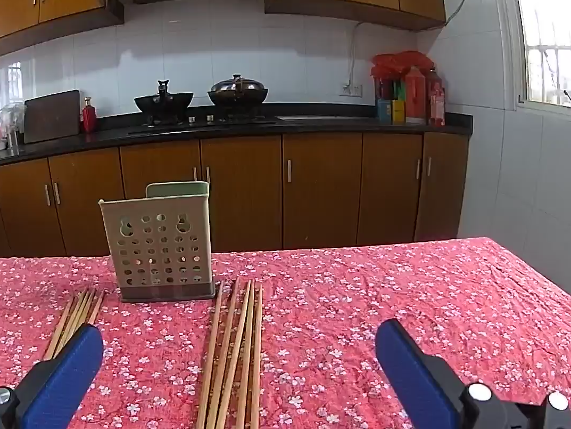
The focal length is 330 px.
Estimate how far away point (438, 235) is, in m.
1.756
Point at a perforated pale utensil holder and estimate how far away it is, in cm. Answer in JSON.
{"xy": [159, 236], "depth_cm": 38.6}
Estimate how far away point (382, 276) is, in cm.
46.1
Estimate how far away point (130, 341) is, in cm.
34.2
